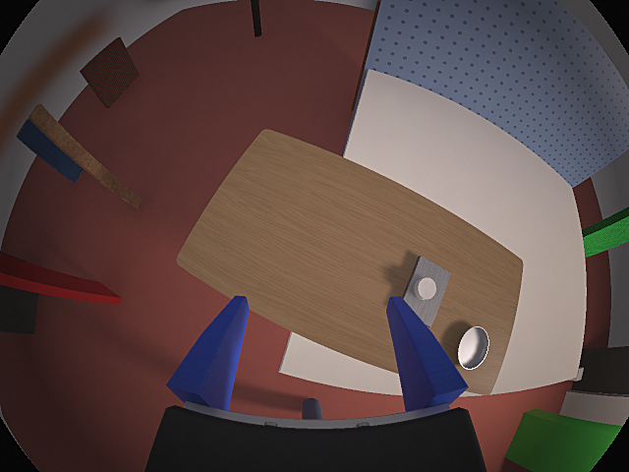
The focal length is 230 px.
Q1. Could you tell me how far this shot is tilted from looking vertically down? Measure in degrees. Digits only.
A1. 18

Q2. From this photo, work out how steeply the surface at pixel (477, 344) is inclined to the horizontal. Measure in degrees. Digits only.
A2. 0

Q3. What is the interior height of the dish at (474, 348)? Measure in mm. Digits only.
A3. 11

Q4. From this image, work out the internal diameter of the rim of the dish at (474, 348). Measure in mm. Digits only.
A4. 70

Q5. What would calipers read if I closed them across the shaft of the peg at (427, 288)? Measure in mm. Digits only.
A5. 31

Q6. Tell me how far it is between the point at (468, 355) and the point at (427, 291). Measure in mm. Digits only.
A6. 150

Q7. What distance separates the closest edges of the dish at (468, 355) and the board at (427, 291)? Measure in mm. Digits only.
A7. 62

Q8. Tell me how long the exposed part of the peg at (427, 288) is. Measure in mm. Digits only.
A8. 12

